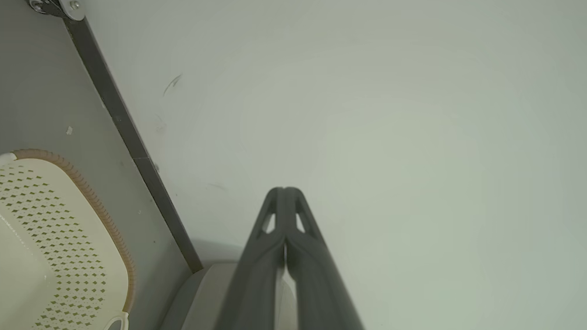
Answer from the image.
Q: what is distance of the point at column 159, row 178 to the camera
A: Maybe 0.713 m.
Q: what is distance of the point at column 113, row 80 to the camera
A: Maybe 0.567 m.
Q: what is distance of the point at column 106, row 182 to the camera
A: Maybe 0.594 m.
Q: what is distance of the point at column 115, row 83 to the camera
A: Maybe 0.572 m.
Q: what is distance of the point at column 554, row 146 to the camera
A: Maybe 0.546 m.
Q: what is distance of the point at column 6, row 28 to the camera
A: Maybe 0.405 m.
